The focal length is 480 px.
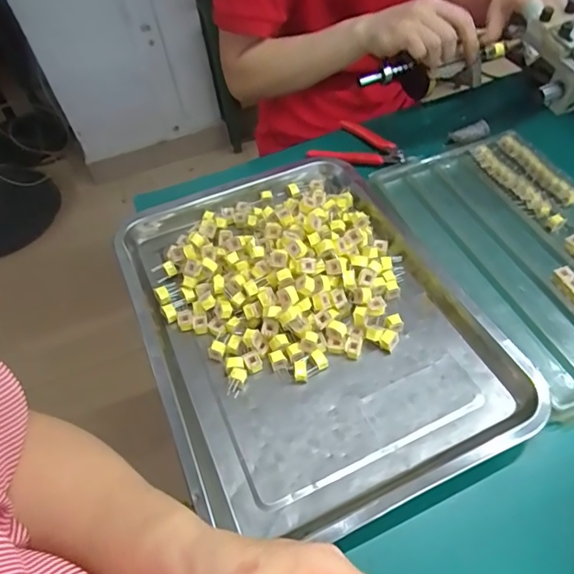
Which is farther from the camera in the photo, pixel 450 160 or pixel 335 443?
pixel 450 160

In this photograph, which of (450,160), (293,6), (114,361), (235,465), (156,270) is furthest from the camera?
(114,361)

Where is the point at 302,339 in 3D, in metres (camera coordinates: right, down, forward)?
(0.014, 0.046, 0.420)

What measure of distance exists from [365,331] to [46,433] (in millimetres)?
265

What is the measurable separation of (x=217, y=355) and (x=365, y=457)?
0.157m

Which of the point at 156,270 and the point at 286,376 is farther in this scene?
the point at 156,270

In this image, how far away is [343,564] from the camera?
0.224 metres

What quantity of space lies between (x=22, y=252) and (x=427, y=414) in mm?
1675

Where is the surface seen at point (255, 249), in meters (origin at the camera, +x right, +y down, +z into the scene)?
(-0.031, -0.037, 0.463)

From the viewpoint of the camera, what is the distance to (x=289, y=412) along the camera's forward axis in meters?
0.410

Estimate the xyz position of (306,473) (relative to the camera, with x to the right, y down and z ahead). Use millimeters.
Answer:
(16, 146, 374)

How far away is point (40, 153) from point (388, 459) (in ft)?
5.933

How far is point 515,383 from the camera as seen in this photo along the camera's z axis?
388 mm

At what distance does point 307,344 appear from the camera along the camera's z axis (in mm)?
422

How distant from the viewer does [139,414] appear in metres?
1.235

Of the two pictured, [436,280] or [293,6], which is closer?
[436,280]

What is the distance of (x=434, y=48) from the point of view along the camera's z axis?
1.611 feet

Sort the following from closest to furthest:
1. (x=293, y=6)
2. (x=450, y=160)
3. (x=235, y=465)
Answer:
(x=235, y=465), (x=450, y=160), (x=293, y=6)

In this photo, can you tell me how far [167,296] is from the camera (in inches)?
18.85

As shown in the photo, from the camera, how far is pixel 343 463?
0.377 metres

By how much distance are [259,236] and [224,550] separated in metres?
0.325

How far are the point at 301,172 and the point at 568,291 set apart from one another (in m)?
0.314

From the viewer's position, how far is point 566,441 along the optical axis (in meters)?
0.378
